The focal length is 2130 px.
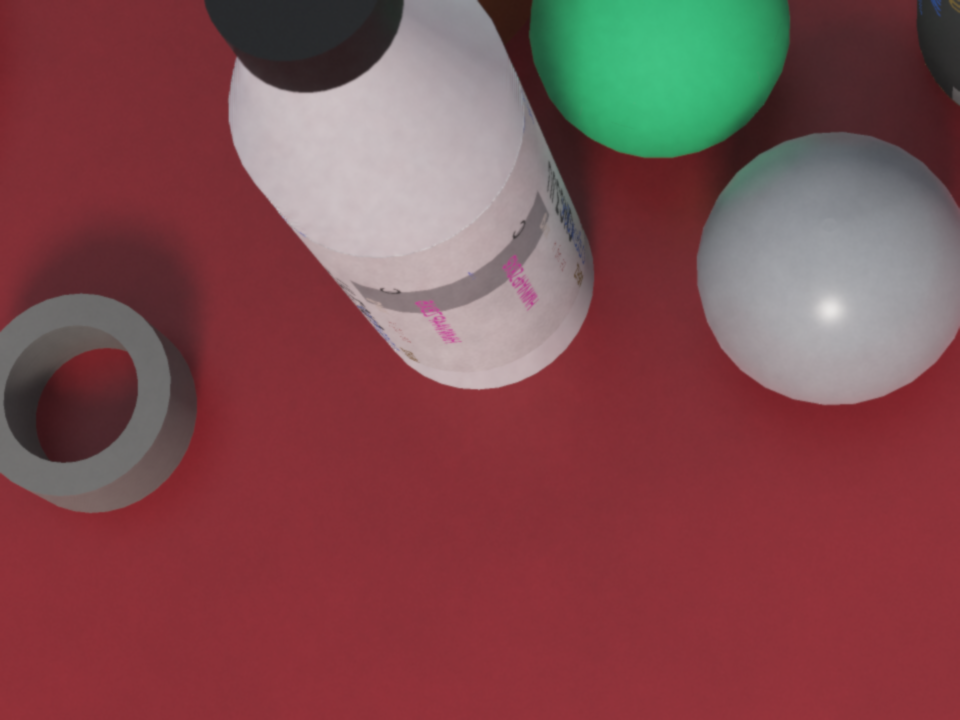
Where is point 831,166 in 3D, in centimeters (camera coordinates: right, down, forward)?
(7.0, -3.9, 42.4)

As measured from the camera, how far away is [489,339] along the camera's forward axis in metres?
0.45

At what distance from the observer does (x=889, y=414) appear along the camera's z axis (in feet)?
1.52

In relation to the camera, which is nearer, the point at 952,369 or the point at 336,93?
the point at 336,93

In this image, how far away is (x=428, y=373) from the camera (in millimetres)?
479

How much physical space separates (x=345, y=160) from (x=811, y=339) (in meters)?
0.11

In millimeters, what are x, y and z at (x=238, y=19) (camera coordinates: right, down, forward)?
(-38, -54, 335)

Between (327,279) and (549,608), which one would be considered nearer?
(549,608)

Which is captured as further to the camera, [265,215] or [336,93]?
[265,215]

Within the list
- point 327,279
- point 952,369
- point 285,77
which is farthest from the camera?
point 327,279

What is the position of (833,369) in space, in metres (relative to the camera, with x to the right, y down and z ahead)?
(0.071, 0.002, 0.425)

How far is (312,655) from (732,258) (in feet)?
0.43

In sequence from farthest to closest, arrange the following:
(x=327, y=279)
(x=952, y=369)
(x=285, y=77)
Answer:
(x=327, y=279), (x=952, y=369), (x=285, y=77)

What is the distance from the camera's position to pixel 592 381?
47.7cm

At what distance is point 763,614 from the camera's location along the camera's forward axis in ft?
1.50

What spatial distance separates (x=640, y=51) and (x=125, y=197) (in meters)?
0.14

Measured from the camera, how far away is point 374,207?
37.1 cm

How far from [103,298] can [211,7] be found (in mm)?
159

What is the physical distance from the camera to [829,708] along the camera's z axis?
0.45m

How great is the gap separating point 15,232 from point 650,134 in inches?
6.36

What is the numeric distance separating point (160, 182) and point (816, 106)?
0.16 metres

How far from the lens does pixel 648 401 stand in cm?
47.4

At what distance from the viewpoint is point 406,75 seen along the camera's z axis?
0.35 metres
